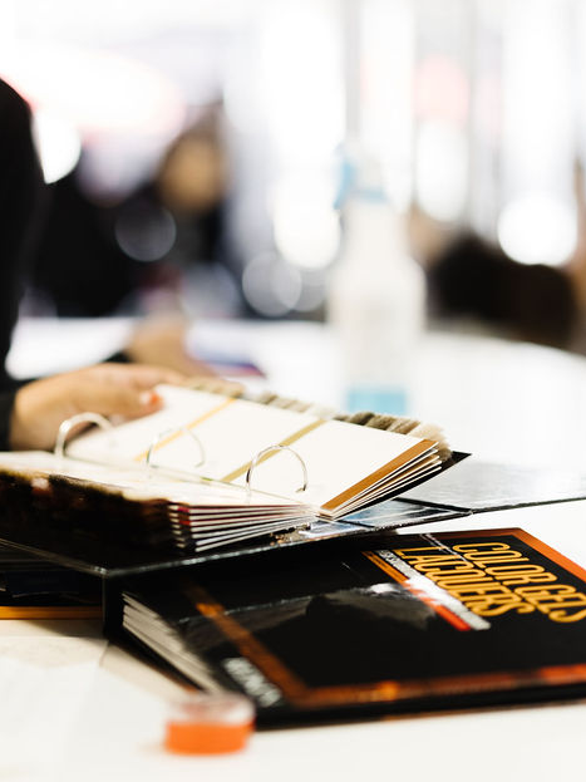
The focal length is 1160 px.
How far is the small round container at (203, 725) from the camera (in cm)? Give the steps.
Edge pixels: (164, 725), (254, 725)
True span ≈ 3.5 cm
Apparent span = 254 − 164 = 90 px
Depth = focal length × true span ÷ apparent span = 1160 × 3.5 ÷ 90 = 45.1 cm
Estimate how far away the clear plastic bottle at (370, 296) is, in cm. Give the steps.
Edge pixels: (355, 146), (355, 411)
True span ≈ 28.4 cm
Apparent span = 411 − 146 = 265 px
Depth = focal length × true span ÷ apparent span = 1160 × 28.4 ÷ 265 = 124.3 cm
